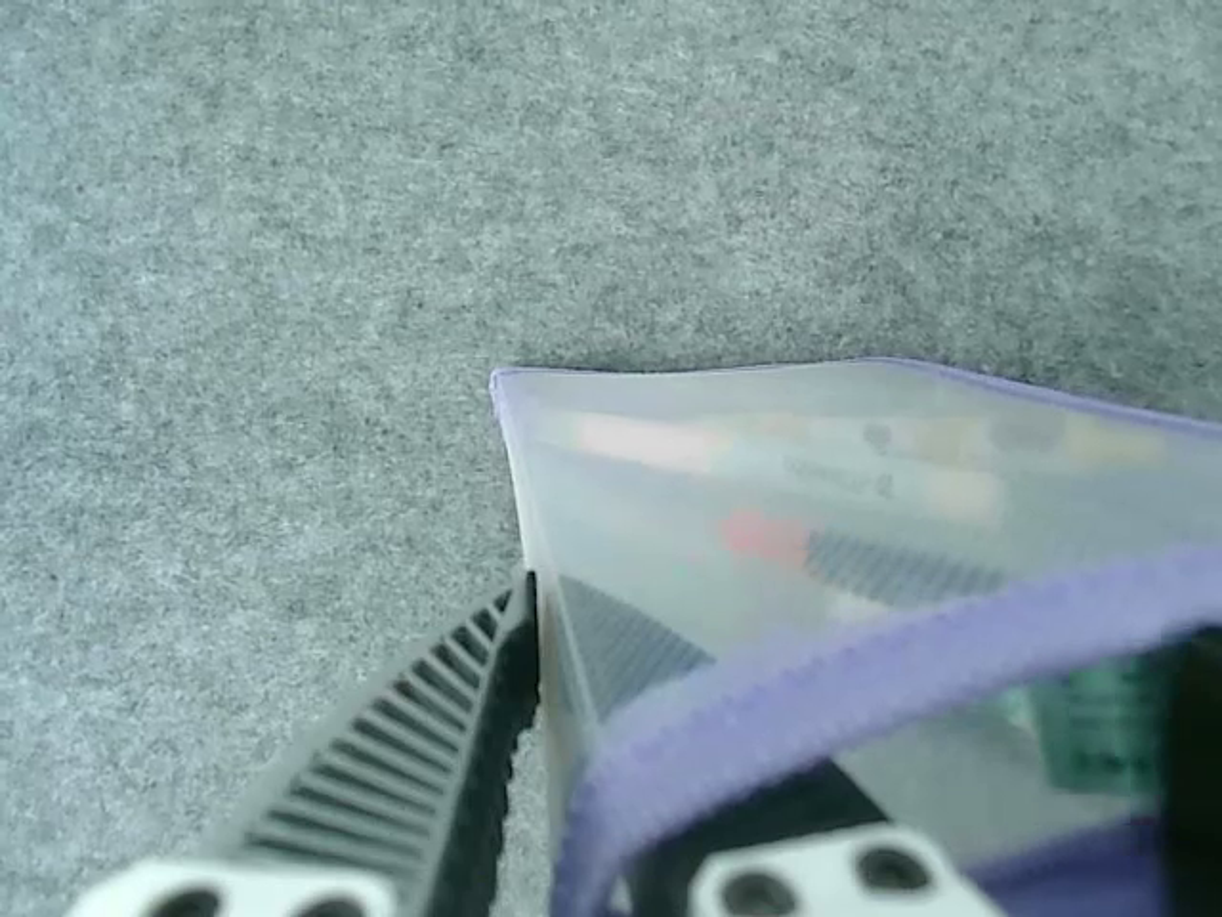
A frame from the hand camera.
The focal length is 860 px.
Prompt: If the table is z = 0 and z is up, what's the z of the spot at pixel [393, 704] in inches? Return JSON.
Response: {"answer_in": 6.8}

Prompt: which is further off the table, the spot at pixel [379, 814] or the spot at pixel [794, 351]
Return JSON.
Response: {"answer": "spot at pixel [379, 814]"}

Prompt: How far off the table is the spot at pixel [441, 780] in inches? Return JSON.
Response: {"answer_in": 7.2}

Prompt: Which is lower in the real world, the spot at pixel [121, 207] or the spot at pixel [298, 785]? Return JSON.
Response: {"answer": "spot at pixel [121, 207]"}

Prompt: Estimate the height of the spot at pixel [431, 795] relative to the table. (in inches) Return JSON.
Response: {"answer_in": 7.3}

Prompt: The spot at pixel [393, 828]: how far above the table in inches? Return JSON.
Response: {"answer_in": 7.5}

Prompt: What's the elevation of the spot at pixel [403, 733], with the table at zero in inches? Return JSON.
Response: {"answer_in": 7.0}

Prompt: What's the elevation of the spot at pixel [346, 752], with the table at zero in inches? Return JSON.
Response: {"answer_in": 7.1}

